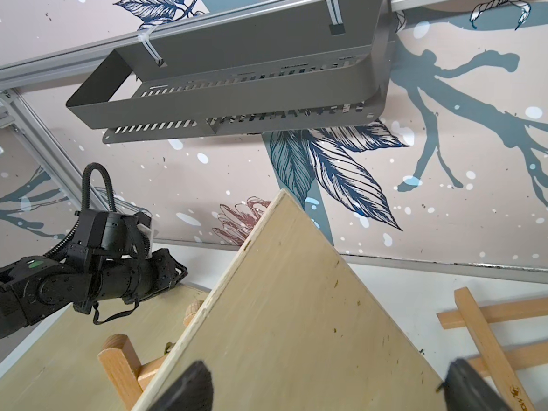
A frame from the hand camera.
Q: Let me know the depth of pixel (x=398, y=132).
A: 442 millimetres
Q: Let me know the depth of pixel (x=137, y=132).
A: 435 millimetres
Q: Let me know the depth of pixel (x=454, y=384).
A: 82 millimetres
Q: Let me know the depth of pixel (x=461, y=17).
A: 324 millimetres
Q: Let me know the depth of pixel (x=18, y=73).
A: 642 millimetres
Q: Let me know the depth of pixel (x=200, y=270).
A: 726 millimetres
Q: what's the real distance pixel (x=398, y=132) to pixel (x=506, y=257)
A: 281 millimetres
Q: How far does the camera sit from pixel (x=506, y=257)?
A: 477 millimetres
